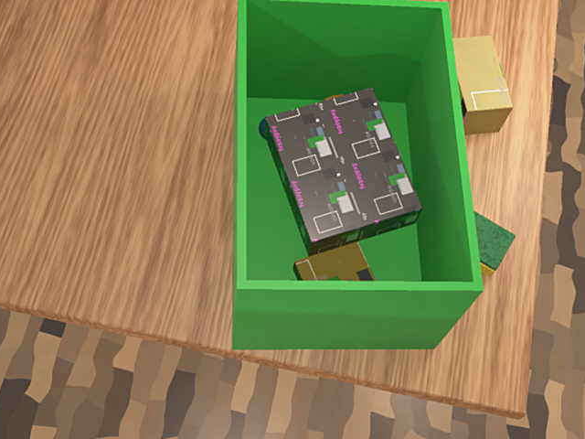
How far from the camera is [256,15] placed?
1.068m

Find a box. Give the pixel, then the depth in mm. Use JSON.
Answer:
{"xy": [341, 171], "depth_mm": 1039}

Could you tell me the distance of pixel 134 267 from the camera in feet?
3.668

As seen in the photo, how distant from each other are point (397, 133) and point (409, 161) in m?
0.046

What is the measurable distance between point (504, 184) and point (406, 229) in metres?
0.165

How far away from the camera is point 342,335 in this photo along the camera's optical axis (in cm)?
104.0

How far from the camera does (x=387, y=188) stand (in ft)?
3.390

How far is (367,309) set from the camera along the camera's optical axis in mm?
955

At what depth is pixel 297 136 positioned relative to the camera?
3.455 ft

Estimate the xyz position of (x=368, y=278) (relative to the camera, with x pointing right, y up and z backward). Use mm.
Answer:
(98, -76, -1107)

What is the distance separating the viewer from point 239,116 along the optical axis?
38.21 inches

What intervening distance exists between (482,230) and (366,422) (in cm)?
68.6

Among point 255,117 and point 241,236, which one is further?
point 255,117

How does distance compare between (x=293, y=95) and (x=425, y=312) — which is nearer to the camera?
(x=425, y=312)

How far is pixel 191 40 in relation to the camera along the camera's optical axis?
1.274 metres

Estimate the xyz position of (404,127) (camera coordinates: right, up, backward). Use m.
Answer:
(0.161, 0.132, -1.240)

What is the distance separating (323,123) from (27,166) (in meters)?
0.408
